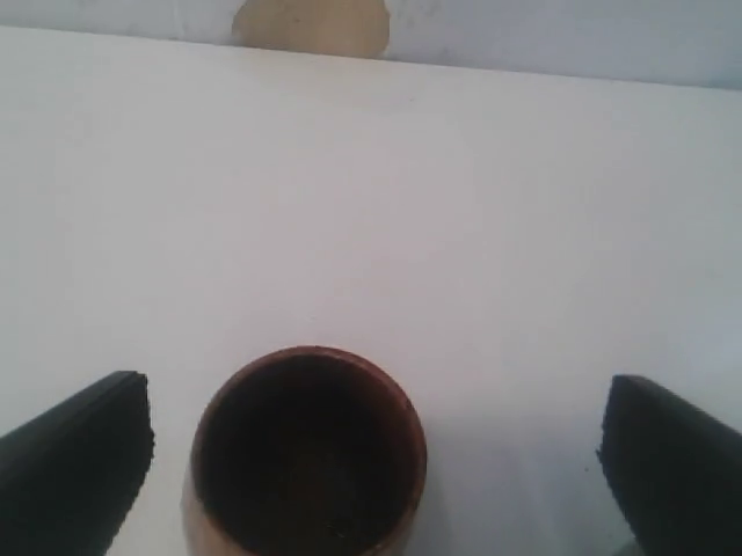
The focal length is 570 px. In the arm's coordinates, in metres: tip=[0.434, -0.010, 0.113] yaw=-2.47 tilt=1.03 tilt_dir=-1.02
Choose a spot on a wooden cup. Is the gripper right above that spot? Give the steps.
Wooden cup: at (306, 465)
Where the gripper would land: (308, 534)
Gap right in the picture ≈ -0.002 m
Gap up in the picture ≈ 0.025 m
Picture right, in the arm's axes = (cos(yaw), sin(yaw)) = (cos(-2.47), sin(-2.47)) = (-0.783, -0.622)
Picture up, in the arm's axes = (-sin(yaw), cos(yaw)) = (0.622, -0.783)
Move = gap right · picture right + gap up · picture up = -0.002 · (-0.783, -0.622) + 0.025 · (0.622, -0.783) = (0.017, -0.018) m
Goal = tip + move = (0.434, -0.010) + (0.017, -0.018) = (0.451, -0.028) m
Length of the move = √(0.017² + (-0.018)²) = 0.025 m
Lined up (within 0.02 m)? 0.025 ≥ 0.02, so no
